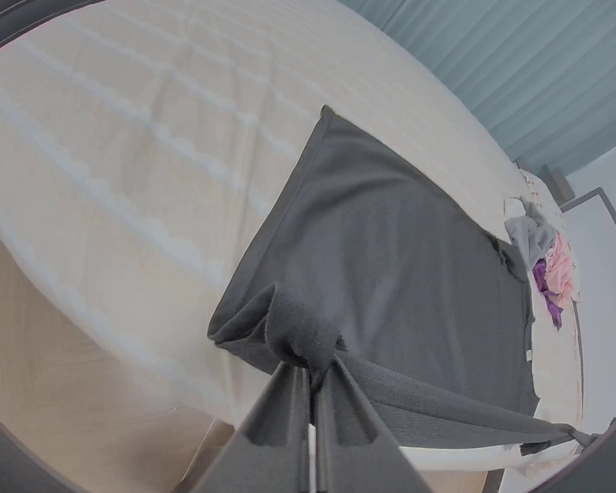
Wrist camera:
What's the difference between how far the spot at [308, 81] is and how far the spot at [334, 219] is from the camera (m)? Answer in JSON.
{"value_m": 0.084}
